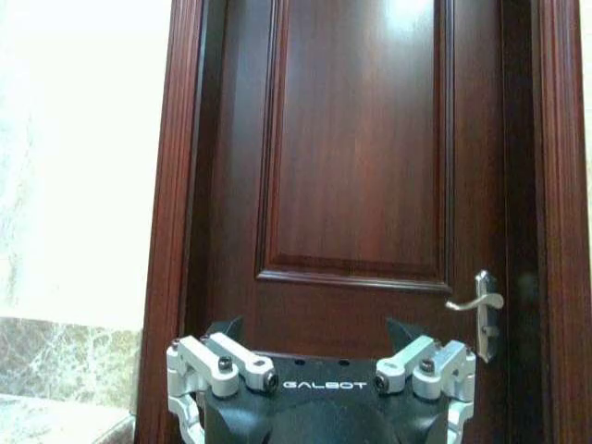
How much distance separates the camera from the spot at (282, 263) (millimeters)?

The spot at (282, 263) sits 693 mm from the camera.

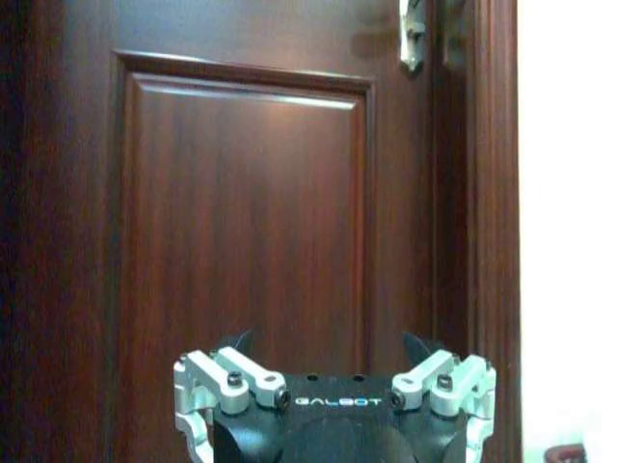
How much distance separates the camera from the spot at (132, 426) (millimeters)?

The spot at (132, 426) sits 506 mm from the camera.

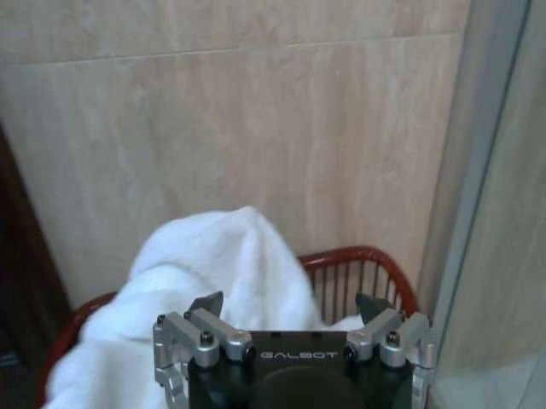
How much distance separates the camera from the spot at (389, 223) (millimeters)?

The spot at (389, 223) sits 402 mm from the camera.

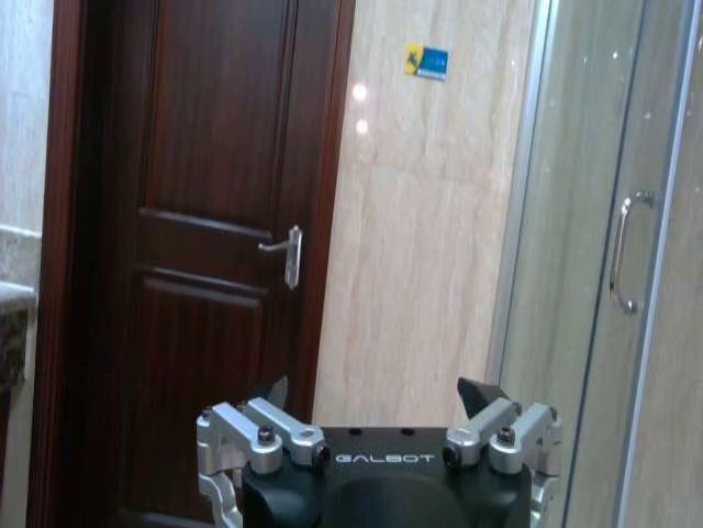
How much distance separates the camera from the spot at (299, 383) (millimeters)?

The spot at (299, 383) sits 1051 mm from the camera.

